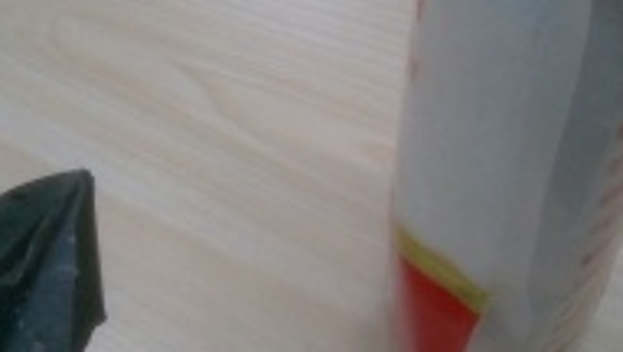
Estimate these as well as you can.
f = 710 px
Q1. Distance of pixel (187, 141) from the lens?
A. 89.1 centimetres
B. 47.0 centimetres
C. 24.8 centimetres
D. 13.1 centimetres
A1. C

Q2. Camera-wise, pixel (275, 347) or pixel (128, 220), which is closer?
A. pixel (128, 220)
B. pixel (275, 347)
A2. B

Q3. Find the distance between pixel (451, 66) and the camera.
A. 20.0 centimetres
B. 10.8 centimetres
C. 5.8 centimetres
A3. B

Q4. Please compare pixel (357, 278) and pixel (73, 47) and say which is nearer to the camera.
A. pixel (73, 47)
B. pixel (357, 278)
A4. B

